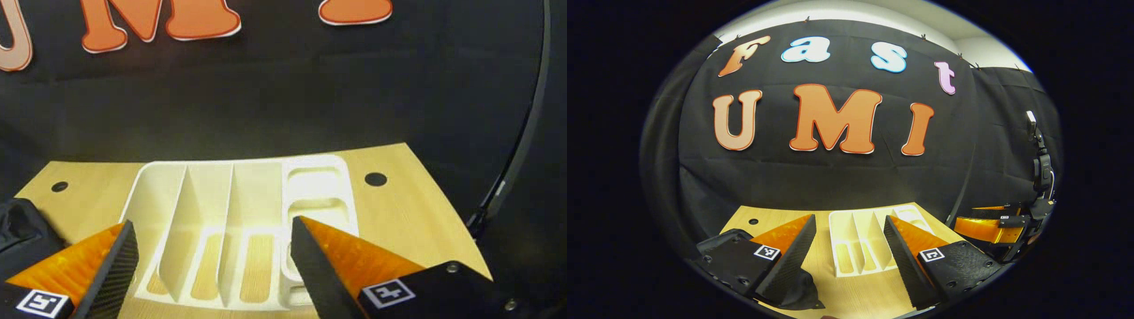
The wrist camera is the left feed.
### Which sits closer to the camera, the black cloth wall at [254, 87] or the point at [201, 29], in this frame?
point at [201, 29]

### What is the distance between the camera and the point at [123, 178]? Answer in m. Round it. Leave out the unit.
0.73

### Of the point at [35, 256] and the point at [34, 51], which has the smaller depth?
point at [35, 256]

